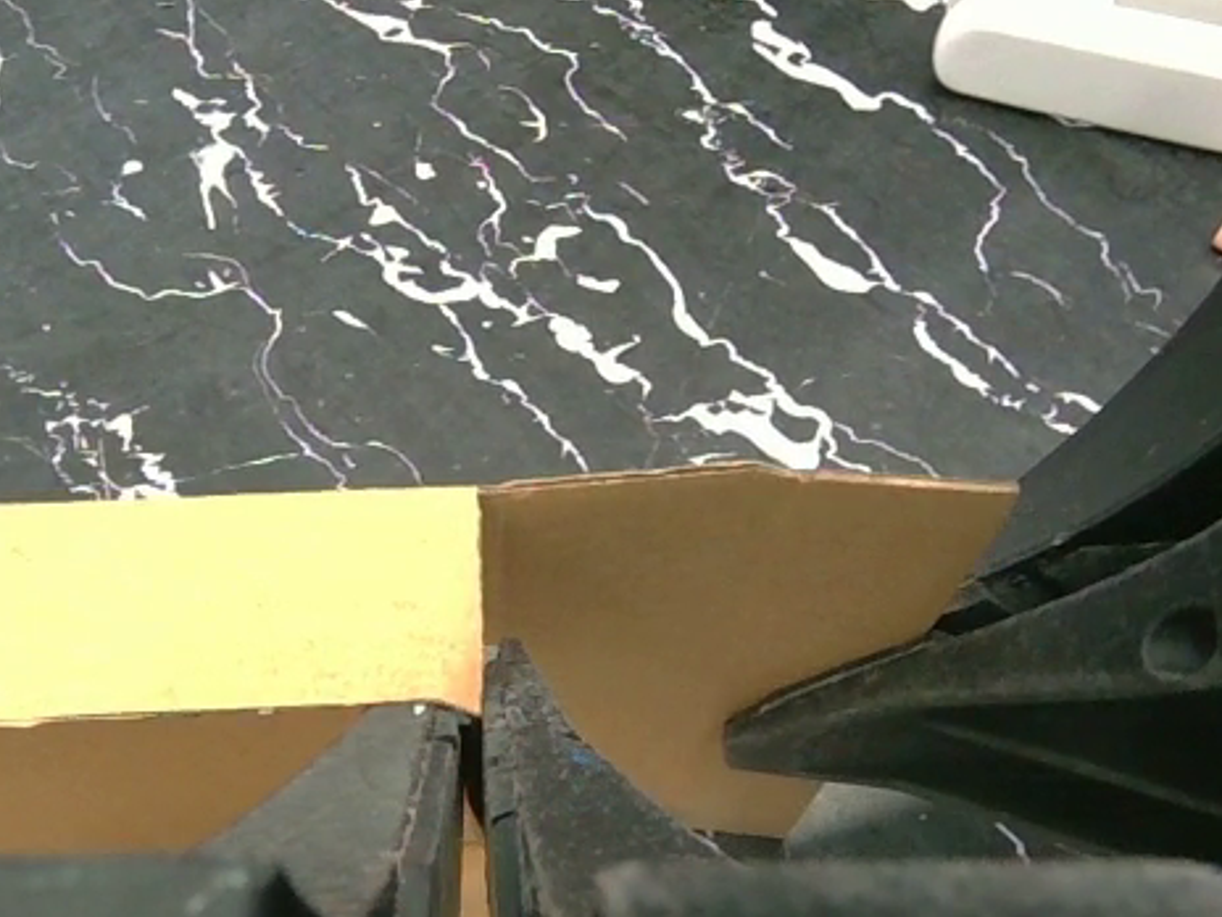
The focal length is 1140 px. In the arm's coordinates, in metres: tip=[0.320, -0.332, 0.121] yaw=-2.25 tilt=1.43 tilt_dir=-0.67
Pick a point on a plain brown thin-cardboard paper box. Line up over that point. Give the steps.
Plain brown thin-cardboard paper box: at (25, 675)
Spot straight below the gripper: (472, 662)
Offset right in the picture ≈ -0.044 m
Offset up in the picture ≈ -0.016 m
Picture right, in the arm's axes = (cos(yaw), sin(yaw)) = (cos(-2.25), sin(-2.25)) = (-0.628, -0.778)
Picture up, in the arm's axes = (-sin(yaw), cos(yaw)) = (0.778, -0.628)
Move = offset right × picture right + offset up × picture up = -0.044 × (-0.628, -0.778) + (-0.016) × (0.778, -0.628) = (0.015, 0.044) m
Target = tip + move = (0.320, -0.332) + (0.015, 0.044) = (0.335, -0.288) m
Distance to move = √(0.015² + 0.044²) = 0.046 m
Lined up before moving (within 0.02 m)? 0.046 ≥ 0.02, so no
